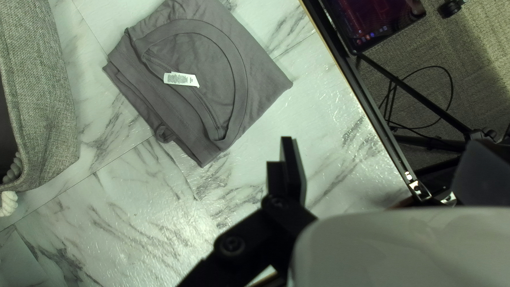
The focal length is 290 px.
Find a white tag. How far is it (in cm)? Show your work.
Location: (174, 78)
Edge pixels: (163, 77), (197, 80)
Size in the image = √((197 − 163)² + (80 − 77)²) = 34 px
Physical size ≈ 5.3 cm
Depth = focal length × physical size / size in the image = 290 × 5.3 / 34 = 45.2 cm
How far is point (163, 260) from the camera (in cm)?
50.9
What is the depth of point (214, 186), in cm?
49.4
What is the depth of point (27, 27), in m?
0.398
